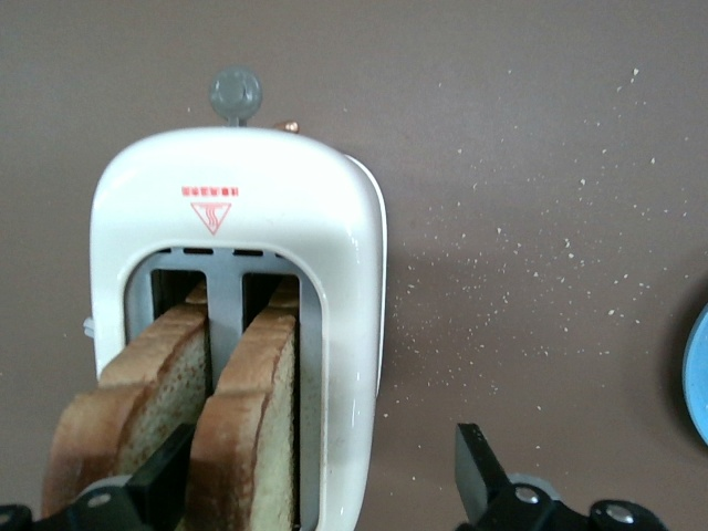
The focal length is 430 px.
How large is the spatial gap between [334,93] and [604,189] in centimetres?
21.5

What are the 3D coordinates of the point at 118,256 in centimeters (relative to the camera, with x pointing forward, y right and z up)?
(18.2, -10.2, 0.6)

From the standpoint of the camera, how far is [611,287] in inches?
13.05

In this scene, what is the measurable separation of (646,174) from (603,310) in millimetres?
107

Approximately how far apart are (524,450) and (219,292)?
303 mm

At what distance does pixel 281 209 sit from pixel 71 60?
0.280 m

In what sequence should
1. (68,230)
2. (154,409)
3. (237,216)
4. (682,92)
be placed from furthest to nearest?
(68,230) → (682,92) → (237,216) → (154,409)

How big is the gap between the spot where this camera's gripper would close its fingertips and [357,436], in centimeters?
3.6

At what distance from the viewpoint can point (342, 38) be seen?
1.024ft

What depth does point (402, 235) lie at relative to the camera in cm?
33.5

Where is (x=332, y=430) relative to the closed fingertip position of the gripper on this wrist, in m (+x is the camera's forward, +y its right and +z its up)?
(0.026, -0.001, -0.009)

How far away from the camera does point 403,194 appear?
1.080 ft

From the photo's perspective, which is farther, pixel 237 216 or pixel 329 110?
pixel 329 110

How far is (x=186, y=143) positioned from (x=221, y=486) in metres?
0.130

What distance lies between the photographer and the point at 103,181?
18.0cm

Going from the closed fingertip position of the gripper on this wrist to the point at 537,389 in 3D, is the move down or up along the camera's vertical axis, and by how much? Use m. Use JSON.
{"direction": "down", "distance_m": 0.036}

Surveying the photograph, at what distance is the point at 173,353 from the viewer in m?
0.162

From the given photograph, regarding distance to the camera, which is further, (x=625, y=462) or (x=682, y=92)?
(x=625, y=462)

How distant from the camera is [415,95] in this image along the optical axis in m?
0.316

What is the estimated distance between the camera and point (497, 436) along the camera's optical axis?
361 millimetres

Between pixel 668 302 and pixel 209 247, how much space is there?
0.341 metres

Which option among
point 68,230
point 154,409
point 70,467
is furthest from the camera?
point 68,230

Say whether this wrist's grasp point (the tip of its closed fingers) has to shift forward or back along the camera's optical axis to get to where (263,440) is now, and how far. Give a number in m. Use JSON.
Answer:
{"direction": "back", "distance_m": 0.029}

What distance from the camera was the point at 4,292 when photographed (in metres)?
0.366

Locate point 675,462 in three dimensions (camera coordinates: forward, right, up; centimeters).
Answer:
(35.4, 26.4, -16.0)

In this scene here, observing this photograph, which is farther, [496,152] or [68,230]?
[68,230]

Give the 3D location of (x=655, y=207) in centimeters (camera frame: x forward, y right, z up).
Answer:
(31.9, 22.3, 4.7)
